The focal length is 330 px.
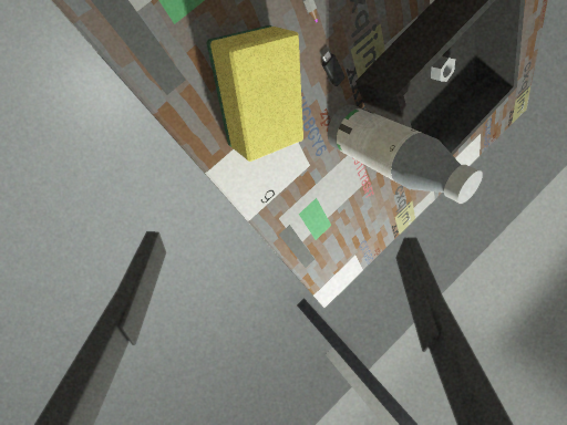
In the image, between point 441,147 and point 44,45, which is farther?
point 44,45

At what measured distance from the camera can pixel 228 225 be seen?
1.619 meters

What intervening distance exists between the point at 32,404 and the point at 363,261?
1744 millimetres

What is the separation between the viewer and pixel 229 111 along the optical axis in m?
0.262

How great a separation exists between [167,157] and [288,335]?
176.9 cm

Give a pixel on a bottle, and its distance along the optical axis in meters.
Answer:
[401, 153], 0.294 meters

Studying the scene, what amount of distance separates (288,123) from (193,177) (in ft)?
3.816

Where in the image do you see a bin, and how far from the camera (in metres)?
(472, 75), 0.462 metres

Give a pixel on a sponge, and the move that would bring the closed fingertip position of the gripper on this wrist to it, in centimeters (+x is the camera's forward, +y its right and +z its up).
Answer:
[258,89], offset (10.8, -1.7, 10.4)

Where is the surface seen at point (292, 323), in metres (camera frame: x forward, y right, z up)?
(2.475, 0.070, -0.824)

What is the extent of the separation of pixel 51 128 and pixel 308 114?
3.300ft

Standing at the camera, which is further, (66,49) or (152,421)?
(152,421)

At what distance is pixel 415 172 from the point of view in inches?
11.30

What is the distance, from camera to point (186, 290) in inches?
66.13

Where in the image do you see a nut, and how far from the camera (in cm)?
[444, 66], 39.4 cm

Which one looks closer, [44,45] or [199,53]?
[199,53]

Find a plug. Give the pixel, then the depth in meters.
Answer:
(332, 69), 0.315 meters

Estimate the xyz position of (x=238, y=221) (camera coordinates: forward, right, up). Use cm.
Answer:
(164.5, -22.1, -4.6)

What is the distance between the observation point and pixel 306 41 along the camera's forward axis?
292mm

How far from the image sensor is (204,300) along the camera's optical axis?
1792mm

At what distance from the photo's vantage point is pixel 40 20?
2.879 feet

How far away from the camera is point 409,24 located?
35.1cm
